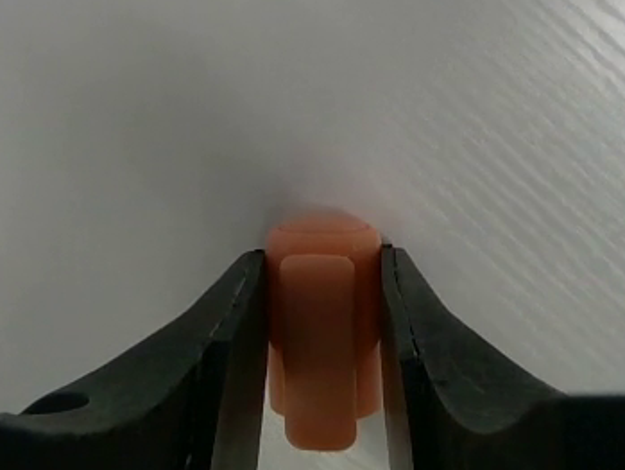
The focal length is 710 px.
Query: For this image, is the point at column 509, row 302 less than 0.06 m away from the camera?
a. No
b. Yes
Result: a. No
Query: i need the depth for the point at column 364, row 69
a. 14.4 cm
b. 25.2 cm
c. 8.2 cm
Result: a. 14.4 cm
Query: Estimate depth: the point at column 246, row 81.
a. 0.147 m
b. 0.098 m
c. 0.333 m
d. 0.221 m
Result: a. 0.147 m
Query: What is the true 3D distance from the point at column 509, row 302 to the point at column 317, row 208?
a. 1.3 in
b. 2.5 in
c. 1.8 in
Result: c. 1.8 in
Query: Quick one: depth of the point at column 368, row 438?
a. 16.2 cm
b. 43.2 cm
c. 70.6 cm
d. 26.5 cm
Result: a. 16.2 cm
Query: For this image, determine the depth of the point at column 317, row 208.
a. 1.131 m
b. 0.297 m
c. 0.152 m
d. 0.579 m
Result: c. 0.152 m
